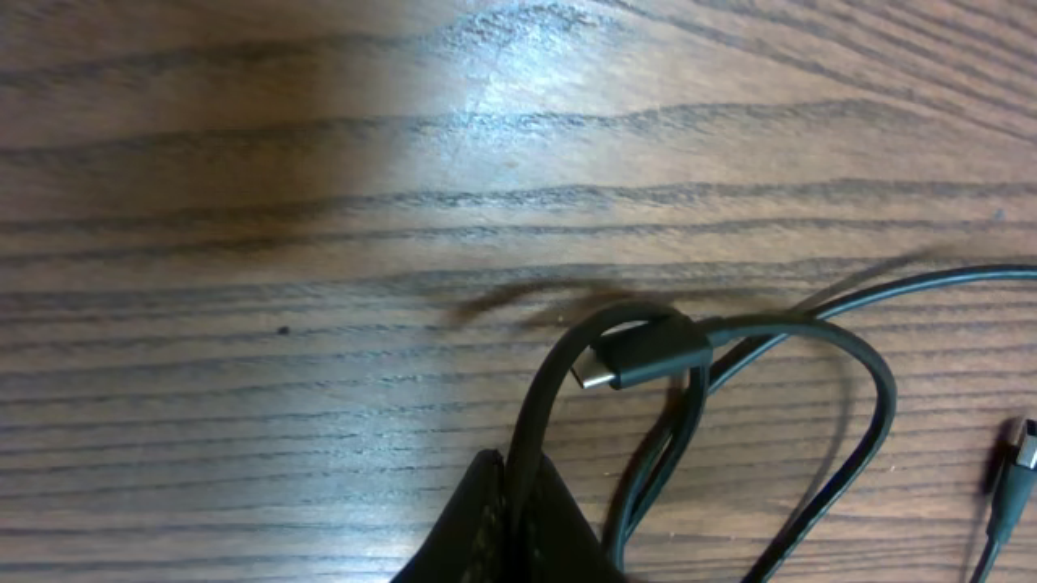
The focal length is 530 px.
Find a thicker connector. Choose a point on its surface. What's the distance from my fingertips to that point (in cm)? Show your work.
Where the fingertips would meet: pixel (514, 479), depth ≈ 9.5 cm
Thicker connector: pixel (653, 350), depth ≈ 10.8 cm
Forward = object depth − fingertip depth = 10.8 − 9.5 = 1.3 cm
Right of the fingertips ≈ 2.8 cm
Down from the fingertips ≈ -2.2 cm
Distance = √(forward² + right² + down²) = √(1.3² + 2.8² + (-2.2)²) = 3.8 cm
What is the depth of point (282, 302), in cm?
10.7
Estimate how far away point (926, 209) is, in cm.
14.3
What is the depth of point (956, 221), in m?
0.15
